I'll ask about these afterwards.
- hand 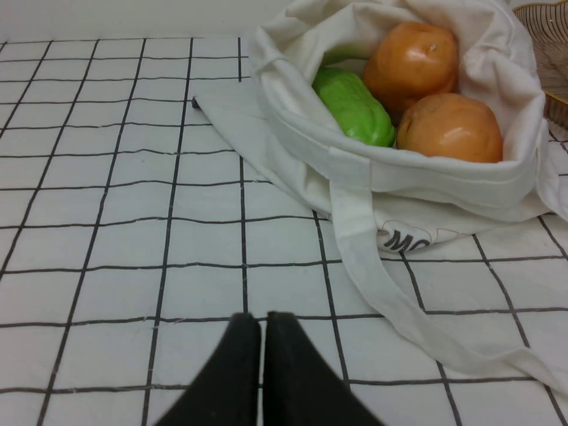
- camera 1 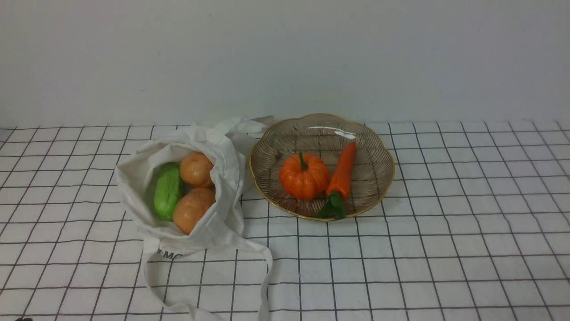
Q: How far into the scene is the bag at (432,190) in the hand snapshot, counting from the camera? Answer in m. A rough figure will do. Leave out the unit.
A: 0.30
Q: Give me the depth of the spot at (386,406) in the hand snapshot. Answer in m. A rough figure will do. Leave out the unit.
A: 0.25
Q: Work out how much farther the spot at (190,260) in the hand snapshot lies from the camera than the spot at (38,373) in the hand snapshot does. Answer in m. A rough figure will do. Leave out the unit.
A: 0.06
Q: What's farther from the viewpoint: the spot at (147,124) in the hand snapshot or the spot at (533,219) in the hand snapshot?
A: spot at (147,124) in the hand snapshot
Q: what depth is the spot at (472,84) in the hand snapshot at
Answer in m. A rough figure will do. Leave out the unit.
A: 0.36
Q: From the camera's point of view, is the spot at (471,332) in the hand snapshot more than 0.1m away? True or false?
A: true
